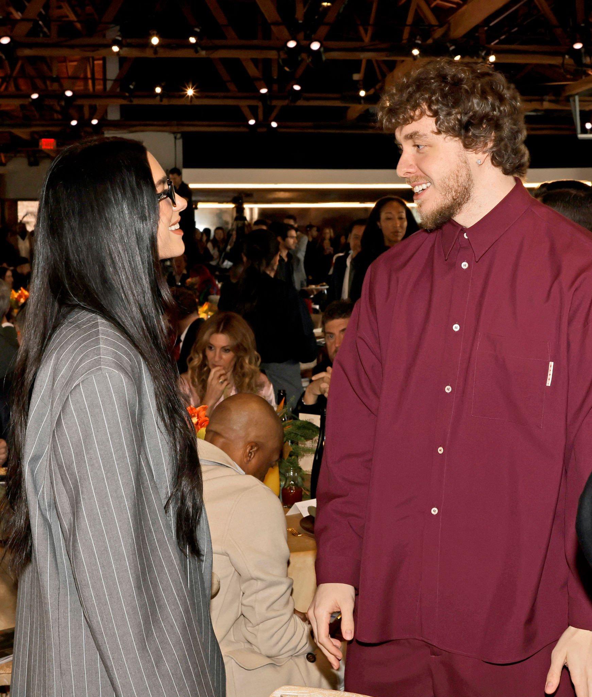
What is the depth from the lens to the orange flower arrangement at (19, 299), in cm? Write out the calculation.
Opposite edges: (20, 288), (20, 308)
True size across the view ~ 16.8 cm
Apparent size = 308 - 288 = 20 px
Focal length ~ 730 px
Distance from the camera = focal length * true size / apparent size = 730 * 16.8 / 20 = 613.2 cm
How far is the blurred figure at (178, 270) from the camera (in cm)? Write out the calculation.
Opposite edges: (177, 256), (177, 286)
True size across the view ~ 29.9 cm
Apparent size = 286 - 256 = 30 px
Distance from the camera = focal length * true size / apparent size = 730 * 29.9 / 30 = 727.6 cm
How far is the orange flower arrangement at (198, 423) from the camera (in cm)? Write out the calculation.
Opposite edges: (198, 406), (202, 439)
True size across the view ~ 10.7 cm
Apparent size = sqrt((202 - 198)**2 + (439 - 406)**2) = 33 px
Distance from the camera = focal length * true size / apparent size = 730 * 10.7 / 33 = 236.7 cm
